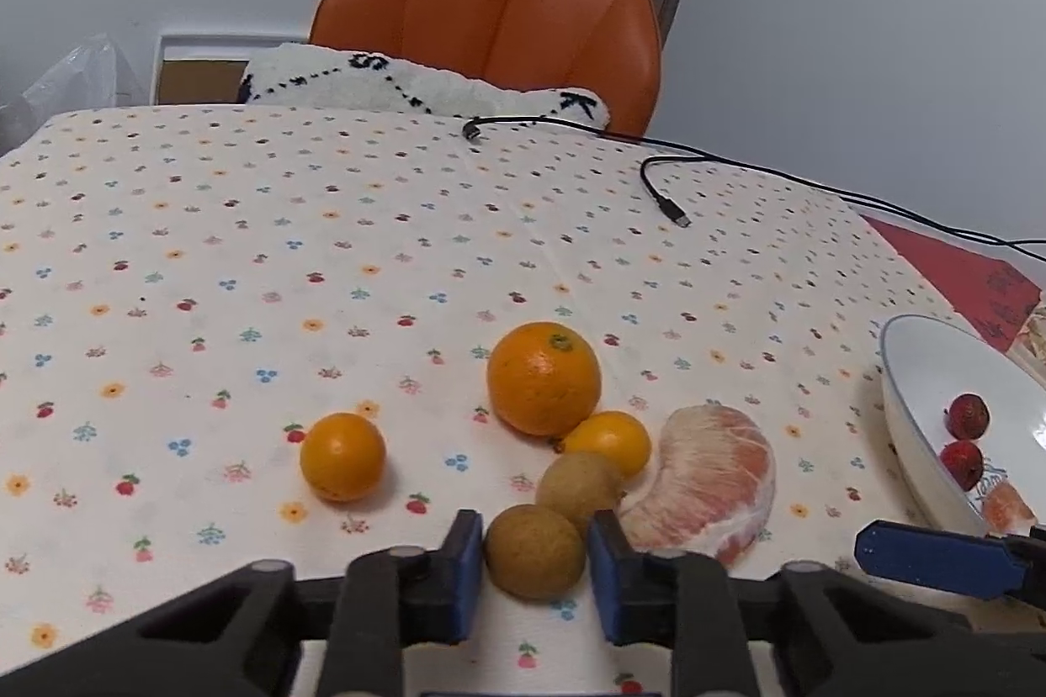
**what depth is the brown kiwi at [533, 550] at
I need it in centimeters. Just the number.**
15.5

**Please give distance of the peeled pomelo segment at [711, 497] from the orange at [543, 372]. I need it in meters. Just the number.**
0.067

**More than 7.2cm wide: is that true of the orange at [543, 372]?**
No.

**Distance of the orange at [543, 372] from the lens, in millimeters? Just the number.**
199

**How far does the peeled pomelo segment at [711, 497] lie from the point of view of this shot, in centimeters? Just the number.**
19.0

